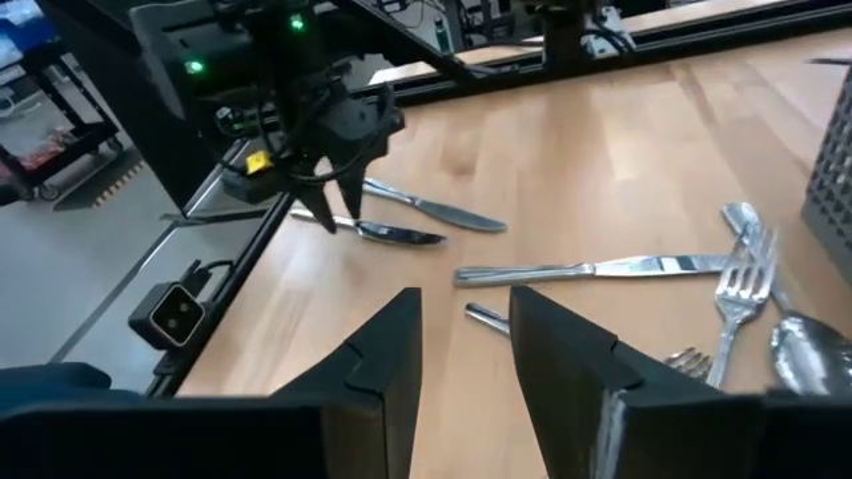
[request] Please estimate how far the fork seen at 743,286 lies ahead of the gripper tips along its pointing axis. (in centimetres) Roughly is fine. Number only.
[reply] 16
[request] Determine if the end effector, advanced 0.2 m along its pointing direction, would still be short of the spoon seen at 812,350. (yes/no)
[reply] No
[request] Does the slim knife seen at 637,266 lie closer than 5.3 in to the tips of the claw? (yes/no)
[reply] No
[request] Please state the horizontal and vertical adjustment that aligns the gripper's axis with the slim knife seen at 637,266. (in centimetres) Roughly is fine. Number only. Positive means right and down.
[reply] [15, 8]
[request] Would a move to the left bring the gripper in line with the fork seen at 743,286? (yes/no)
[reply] No
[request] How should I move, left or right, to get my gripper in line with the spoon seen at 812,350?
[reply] right
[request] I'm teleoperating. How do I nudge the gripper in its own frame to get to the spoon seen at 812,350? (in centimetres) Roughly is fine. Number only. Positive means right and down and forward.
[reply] [21, 9, 11]
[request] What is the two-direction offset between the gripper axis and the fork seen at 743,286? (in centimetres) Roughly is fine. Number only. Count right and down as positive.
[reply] [21, 8]
